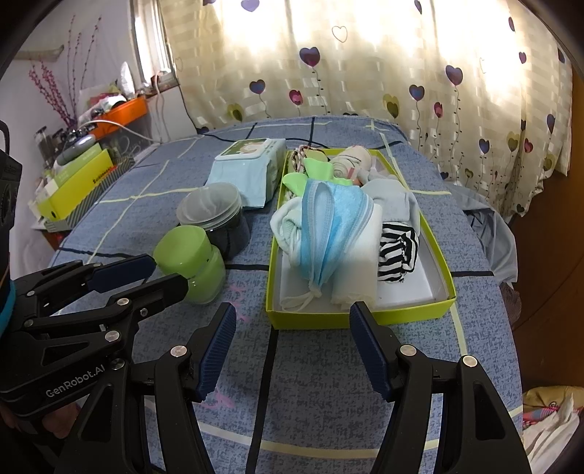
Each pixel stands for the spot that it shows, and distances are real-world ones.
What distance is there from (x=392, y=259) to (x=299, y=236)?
0.08 meters

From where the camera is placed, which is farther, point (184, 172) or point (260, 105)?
point (260, 105)

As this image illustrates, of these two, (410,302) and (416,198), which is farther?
(416,198)

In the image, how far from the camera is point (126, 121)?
0.52 m

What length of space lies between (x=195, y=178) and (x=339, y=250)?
333mm

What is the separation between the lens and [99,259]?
0.849 feet

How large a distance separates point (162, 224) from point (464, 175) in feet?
2.86

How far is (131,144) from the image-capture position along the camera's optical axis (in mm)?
608

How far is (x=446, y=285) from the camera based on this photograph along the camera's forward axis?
15.5cm

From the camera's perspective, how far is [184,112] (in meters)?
0.62

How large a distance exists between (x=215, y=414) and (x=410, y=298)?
19.0 cm

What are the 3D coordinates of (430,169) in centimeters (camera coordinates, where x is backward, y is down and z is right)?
(-33.0, -14.1, 24.9)

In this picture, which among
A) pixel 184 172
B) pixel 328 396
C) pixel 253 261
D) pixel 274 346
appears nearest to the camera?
pixel 328 396

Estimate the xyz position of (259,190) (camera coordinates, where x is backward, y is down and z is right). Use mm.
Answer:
(-254, -67, -37)

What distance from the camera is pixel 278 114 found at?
577mm

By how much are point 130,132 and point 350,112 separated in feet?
2.48

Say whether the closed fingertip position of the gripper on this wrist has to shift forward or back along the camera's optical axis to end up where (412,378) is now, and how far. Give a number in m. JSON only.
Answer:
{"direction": "back", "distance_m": 0.072}

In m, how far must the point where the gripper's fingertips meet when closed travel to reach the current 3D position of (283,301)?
0.06

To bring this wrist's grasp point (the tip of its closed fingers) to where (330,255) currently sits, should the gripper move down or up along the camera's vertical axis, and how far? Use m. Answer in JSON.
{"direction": "up", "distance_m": 0.031}

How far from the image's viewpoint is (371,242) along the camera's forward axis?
0.18m

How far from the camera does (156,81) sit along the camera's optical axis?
21.17 inches

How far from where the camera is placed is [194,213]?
8.08 inches

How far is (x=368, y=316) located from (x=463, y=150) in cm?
76.7

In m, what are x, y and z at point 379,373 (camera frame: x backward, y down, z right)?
(-0.070, 0.047, 0.033)

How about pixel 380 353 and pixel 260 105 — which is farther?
pixel 260 105

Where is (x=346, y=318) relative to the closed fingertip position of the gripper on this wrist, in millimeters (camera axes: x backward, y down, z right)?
(-21, 13, 38)

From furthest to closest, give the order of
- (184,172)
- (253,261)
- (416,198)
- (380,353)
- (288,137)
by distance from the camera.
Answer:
(288,137)
(184,172)
(416,198)
(253,261)
(380,353)
